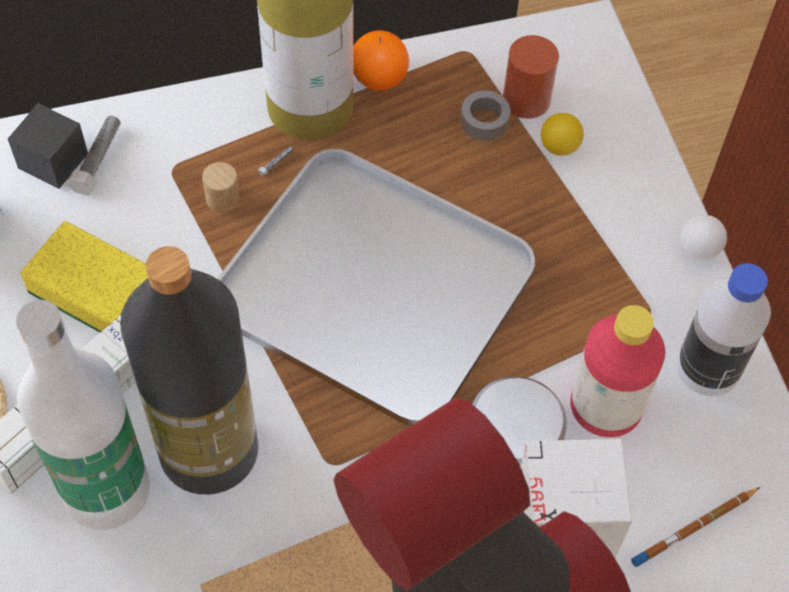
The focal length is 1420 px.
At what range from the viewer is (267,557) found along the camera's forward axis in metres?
1.182

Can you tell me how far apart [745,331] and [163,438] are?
0.491 metres

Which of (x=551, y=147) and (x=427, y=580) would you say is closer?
(x=427, y=580)

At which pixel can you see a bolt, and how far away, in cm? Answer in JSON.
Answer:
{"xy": [274, 162], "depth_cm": 140.0}

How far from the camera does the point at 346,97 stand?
55.02 inches

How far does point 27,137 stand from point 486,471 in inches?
31.29

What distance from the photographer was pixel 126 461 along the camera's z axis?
1137mm

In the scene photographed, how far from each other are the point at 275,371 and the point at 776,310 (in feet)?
2.619

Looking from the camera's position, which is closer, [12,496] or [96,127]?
[12,496]

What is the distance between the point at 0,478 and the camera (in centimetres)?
120.8

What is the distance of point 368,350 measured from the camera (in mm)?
1301

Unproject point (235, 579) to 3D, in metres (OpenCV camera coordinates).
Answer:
(-0.131, 0.234, 1.172)

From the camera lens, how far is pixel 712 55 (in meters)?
2.315

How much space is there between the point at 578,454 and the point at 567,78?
545 millimetres

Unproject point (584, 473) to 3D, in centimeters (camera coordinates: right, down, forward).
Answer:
(14.0, 13.0, 104.3)

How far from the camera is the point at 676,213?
139.0 centimetres

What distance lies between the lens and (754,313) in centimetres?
118.4
